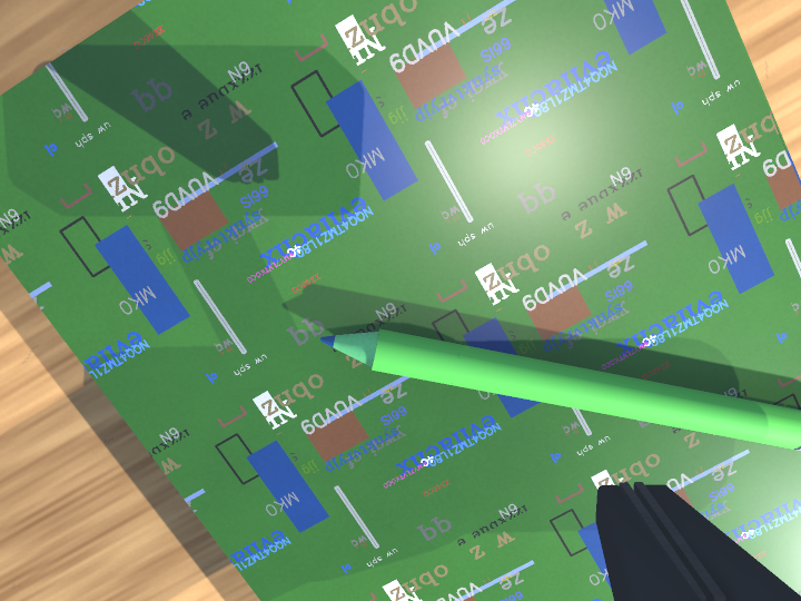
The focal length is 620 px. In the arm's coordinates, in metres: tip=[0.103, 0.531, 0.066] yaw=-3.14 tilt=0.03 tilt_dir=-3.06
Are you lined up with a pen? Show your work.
Pen: pixel (572, 386)
Going straight down, the gripper lands at: (564, 407)
Error right in the image ≈ -0.002 m
Error up in the image ≈ 0.008 m
Image right, in the arm's axes = (cos(yaw), sin(yaw)) = (cos(-3.14), sin(-3.14)) = (-1.000, -0.002)
Image up, in the arm's axes = (-sin(yaw), cos(yaw)) = (0.002, -1.000)
Move = error right * image right + error up * image up = -0.002 * (-1.000, -0.002) + 0.008 * (0.002, -1.000) = (0.002, -0.008) m
New position = tip + move = (0.103, 0.531) + (0.002, -0.008) = (0.105, 0.523) m
Distance to move = sqrt(0.002^2 + (-0.008)^2) = 0.008 m
Lined up (within 0.02 m)? 0.008 < 0.02, so yes
